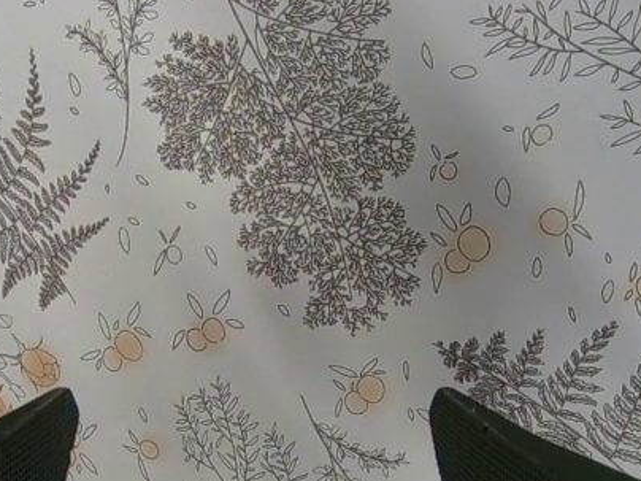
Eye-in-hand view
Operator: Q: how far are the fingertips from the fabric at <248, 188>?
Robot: About 9.4 cm
